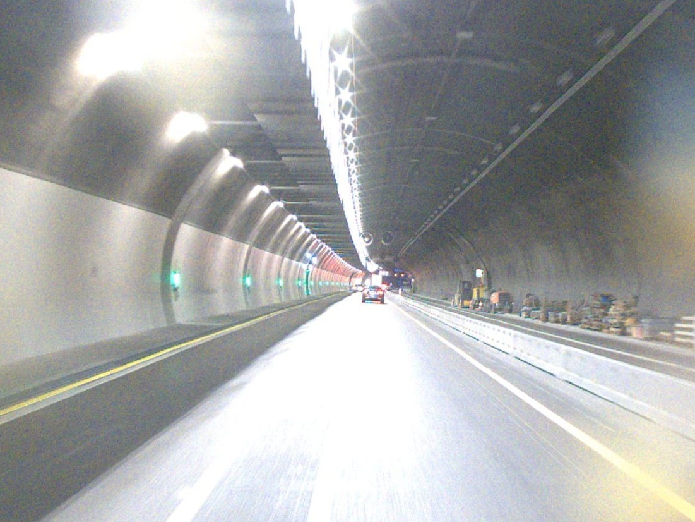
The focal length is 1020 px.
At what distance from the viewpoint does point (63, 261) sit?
799 inches

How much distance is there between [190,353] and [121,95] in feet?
16.6

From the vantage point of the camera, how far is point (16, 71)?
1475cm

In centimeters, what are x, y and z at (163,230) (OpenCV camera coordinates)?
(-521, -82, 2923)

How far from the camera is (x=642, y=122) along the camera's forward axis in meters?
29.9

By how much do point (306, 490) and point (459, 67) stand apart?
25.9m

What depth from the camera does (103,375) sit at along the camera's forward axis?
16.1 metres

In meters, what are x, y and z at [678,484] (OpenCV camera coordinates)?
(2.64, 1.70, 8.00)

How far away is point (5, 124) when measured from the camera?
15.5 m

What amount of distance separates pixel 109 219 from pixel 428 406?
40.8ft

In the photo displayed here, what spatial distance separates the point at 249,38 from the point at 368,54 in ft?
42.0

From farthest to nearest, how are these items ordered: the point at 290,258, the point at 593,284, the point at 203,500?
the point at 290,258
the point at 593,284
the point at 203,500

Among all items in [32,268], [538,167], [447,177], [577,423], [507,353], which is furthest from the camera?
[447,177]

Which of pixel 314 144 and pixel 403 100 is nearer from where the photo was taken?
pixel 314 144

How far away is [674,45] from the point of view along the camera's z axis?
2339 cm

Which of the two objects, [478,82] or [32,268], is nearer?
[32,268]

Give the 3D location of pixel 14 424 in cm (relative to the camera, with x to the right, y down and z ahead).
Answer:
(-348, 163, 1079)

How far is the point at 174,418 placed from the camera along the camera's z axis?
1162cm

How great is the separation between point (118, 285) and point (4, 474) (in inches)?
671

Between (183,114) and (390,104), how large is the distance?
15.7 meters

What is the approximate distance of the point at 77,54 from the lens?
16.2m

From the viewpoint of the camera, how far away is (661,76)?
25.4m

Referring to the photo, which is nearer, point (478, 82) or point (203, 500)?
point (203, 500)
